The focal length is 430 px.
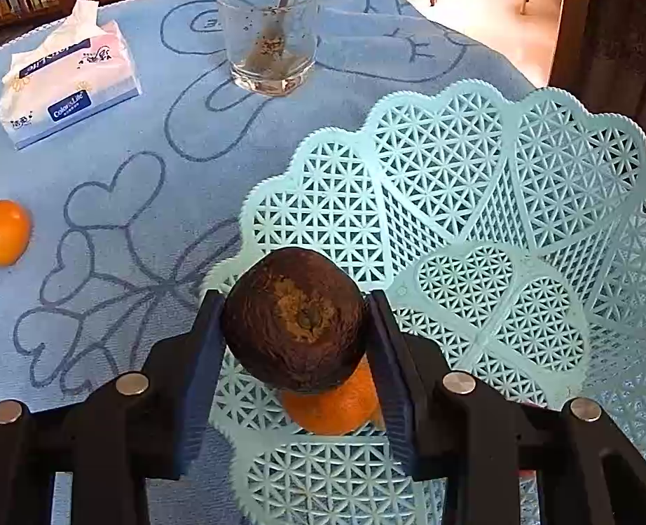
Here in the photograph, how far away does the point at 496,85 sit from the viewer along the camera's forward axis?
0.862ft

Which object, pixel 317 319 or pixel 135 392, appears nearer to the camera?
pixel 135 392

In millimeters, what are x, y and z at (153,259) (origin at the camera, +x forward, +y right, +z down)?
(226, -93, 0)

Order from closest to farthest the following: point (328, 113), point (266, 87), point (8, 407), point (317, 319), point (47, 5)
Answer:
point (8, 407)
point (317, 319)
point (328, 113)
point (266, 87)
point (47, 5)

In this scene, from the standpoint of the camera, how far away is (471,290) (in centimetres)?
19.2

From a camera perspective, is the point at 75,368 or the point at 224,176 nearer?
the point at 75,368

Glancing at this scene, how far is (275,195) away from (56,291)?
146mm

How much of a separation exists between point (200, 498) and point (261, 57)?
0.275 m

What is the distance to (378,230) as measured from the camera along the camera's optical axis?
0.207m

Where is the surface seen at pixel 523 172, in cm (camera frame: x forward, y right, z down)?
(19.4, 10.0, -4.1)

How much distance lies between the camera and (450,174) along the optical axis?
0.206m

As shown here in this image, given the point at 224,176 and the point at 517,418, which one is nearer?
the point at 517,418

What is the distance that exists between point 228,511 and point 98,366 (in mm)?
96

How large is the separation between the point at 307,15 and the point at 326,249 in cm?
17.7

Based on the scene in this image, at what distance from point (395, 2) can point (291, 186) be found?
300 mm

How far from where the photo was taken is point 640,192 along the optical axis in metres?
0.156

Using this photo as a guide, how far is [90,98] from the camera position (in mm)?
298

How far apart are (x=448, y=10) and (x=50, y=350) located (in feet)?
8.461

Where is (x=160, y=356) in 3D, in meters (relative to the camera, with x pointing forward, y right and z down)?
(0.090, -0.036, 0.022)

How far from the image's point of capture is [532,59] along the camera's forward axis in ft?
5.745

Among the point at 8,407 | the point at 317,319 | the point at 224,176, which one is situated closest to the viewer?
the point at 8,407

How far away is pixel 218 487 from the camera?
6.27 inches

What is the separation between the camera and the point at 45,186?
264 mm
